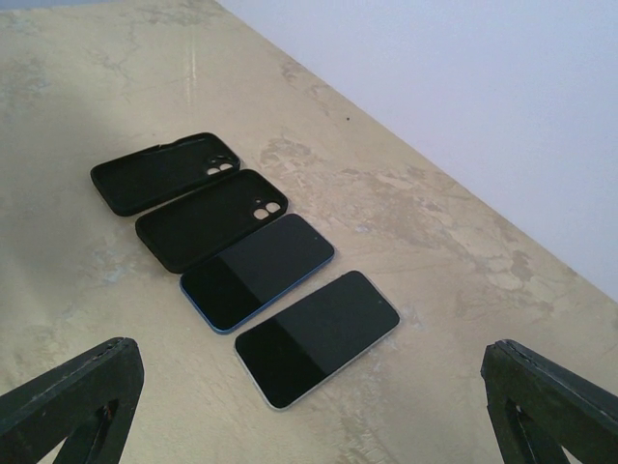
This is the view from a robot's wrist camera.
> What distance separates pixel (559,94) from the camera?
398 mm
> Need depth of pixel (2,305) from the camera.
299 mm
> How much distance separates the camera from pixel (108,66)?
538 mm
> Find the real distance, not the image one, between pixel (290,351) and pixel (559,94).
384 mm
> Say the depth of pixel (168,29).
642 mm
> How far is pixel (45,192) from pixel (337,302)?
311 mm
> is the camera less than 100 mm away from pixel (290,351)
no
